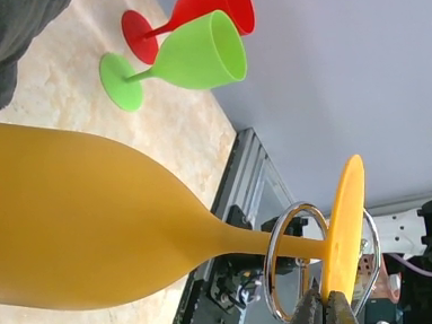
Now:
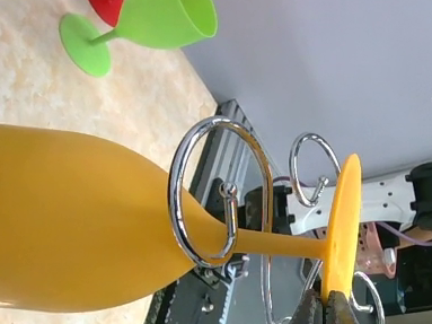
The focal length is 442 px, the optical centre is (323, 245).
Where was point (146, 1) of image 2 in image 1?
[183, 47]
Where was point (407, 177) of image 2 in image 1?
[419, 212]
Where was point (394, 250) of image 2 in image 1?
[399, 275]
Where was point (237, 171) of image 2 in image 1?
[253, 196]
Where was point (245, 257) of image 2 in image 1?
[257, 282]
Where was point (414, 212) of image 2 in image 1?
[425, 246]
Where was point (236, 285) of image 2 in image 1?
[248, 309]
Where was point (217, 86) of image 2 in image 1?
[236, 115]
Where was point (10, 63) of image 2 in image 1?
[56, 102]
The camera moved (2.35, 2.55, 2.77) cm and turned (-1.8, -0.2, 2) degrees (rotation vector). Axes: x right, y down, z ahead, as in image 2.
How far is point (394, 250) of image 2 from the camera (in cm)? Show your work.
Match in image 1: (399, 275)
Lens distortion: small
Without the rotation = (399, 275) rotated by (1.8, 0.2, -2) degrees = (401, 258)
Parallax in y = 258 − 250 = 8 px, too small to triangulate
Estimated depth ≈ 115.7 cm
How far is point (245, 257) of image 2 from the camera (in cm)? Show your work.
Match in image 1: (257, 282)
Lens distortion: small
Without the rotation = (257, 282) rotated by (1.8, 0.2, -2) degrees = (260, 270)
Parallax in x = 260 − 245 = 15 px
Pixels from centre = 260 − 323 = -63 px
Depth = (focal length × move right − pixels from centre × move ahead) / parallax = (442 × 2.35 − (-63) × 2.77) / 15 = (1038.7 − (-174.51)) / 15 = 1213.21 / 15 = 80.9 cm
